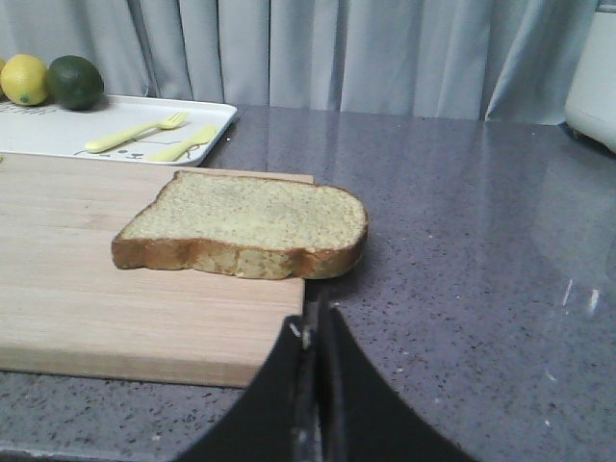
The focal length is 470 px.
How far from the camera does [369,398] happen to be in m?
0.076

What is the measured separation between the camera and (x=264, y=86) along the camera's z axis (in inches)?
29.03

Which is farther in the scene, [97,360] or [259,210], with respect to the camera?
[259,210]

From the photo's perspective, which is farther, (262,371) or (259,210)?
(259,210)

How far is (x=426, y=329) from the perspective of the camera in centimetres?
25.9

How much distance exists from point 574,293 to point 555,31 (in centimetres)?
51.8

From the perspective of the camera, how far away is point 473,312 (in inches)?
10.90

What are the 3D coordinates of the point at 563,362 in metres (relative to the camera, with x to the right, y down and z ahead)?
(0.131, 0.072, 0.242)

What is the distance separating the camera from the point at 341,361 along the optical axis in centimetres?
8.8

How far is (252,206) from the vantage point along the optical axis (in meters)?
0.309

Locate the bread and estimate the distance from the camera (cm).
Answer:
(244, 225), 28.3 cm

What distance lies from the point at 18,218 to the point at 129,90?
0.481m

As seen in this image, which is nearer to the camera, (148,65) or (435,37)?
(435,37)

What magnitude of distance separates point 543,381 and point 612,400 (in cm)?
3.0

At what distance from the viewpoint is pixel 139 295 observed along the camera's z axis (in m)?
0.245

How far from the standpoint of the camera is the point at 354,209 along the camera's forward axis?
12.46 inches

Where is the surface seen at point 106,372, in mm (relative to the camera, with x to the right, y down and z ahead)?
(-88, 68, 212)

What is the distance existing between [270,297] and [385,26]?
0.554 m
